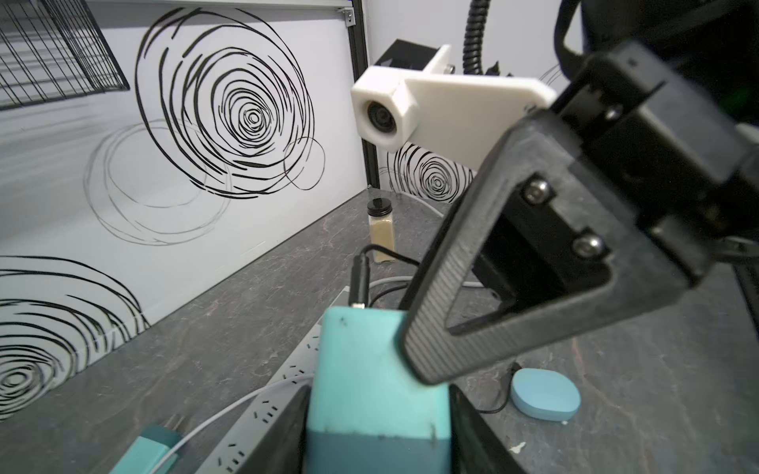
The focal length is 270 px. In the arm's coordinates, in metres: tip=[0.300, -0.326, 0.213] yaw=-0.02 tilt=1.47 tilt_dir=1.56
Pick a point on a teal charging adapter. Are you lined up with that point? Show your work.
Teal charging adapter: at (370, 360)
Spot straight below the gripper: (377, 389)
Gap right in the picture ≈ 0.001 m
Gap up in the picture ≈ -0.006 m (measured in the arm's xy plane; from this camera angle, the point appears above the landing spot)
Picture right, in the arm's axes = (cos(yaw), sin(yaw)) = (cos(-0.02), sin(-0.02)) = (1.000, -0.020)
Picture up, in the arm's axes = (-sin(yaw), cos(yaw)) = (0.020, 1.000)
Move = gap right × picture right + gap up × picture up = 0.001 × (1.000, -0.020) + (-0.006) × (0.020, 1.000) = (0.001, -0.006) m
Target = tip + move = (0.300, -0.326) + (0.001, -0.006) = (0.301, -0.332) m
Length of the move = √(0.001² + (-0.006)²) = 0.006 m
Lined up (within 0.02 m)? 0.006 < 0.02, so yes
